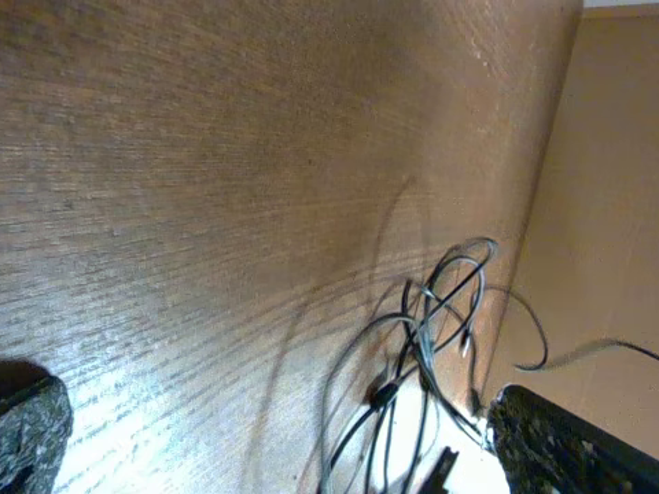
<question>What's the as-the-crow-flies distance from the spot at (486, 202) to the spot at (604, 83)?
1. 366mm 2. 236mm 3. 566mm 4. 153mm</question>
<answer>3. 566mm</answer>
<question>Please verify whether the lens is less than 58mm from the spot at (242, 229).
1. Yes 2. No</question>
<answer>2. No</answer>
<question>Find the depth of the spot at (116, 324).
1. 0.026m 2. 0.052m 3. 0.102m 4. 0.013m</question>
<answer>3. 0.102m</answer>
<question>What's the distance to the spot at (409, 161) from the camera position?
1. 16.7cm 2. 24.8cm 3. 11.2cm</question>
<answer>2. 24.8cm</answer>
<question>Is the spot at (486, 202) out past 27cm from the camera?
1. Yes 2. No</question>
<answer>1. Yes</answer>
